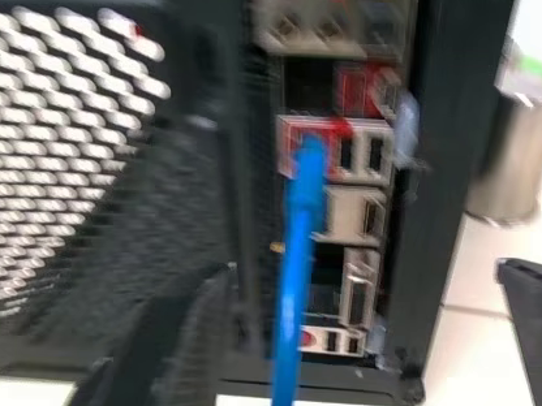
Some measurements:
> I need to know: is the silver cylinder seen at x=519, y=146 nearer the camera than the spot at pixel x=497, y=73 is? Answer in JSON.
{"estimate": false}
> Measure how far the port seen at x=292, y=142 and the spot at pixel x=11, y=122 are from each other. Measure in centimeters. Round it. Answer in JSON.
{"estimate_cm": 8}
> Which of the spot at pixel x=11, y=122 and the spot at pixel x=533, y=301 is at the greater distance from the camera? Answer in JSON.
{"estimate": "spot at pixel x=11, y=122"}
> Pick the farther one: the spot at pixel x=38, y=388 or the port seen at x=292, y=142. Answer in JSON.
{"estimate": "spot at pixel x=38, y=388"}
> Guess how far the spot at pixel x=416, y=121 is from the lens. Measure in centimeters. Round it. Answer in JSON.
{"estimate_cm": 15}
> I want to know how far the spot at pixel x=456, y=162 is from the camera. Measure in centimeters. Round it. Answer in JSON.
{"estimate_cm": 15}
